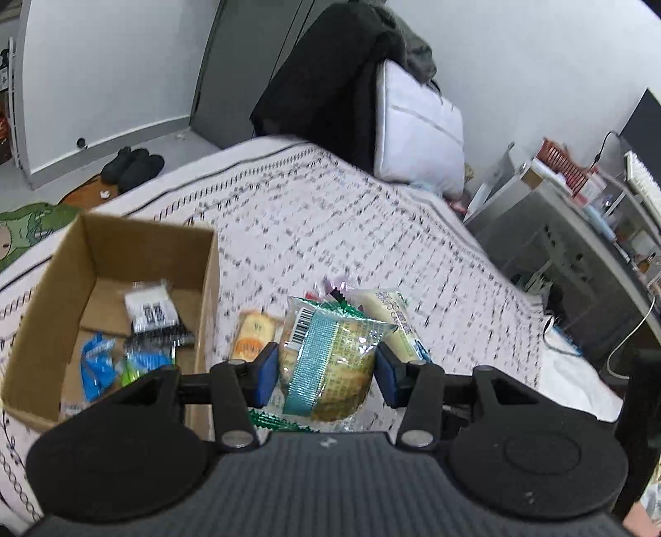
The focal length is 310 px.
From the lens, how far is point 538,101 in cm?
66.1

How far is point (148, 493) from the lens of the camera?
0.124 feet

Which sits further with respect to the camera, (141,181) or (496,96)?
(141,181)

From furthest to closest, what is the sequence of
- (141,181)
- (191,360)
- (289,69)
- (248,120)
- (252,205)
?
(248,120)
(141,181)
(289,69)
(252,205)
(191,360)

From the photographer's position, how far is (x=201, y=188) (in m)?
0.423

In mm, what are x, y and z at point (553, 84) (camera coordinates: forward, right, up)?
(605, 690, 582)

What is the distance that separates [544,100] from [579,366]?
2.504ft

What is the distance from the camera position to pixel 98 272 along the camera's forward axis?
27.5 centimetres

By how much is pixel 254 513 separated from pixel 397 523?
0.024 m

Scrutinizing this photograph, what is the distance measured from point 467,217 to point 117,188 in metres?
1.234

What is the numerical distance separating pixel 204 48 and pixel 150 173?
2.336 ft

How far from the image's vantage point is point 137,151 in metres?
1.036

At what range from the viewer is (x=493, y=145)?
817 mm

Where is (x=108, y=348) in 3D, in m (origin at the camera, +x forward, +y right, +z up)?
(0.220, -0.198, -0.065)

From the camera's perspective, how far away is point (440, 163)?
69.1cm

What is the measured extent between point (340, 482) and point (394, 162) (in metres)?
0.633

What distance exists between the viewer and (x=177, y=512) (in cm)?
3.6

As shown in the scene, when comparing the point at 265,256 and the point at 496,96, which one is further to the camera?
the point at 496,96

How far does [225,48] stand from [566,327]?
5.980 ft

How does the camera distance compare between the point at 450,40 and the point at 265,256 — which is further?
the point at 450,40

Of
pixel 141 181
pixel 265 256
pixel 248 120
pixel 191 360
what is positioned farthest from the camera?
pixel 248 120

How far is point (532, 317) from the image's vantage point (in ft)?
1.726

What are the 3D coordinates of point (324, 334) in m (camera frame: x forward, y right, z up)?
(0.133, -0.001, -0.026)
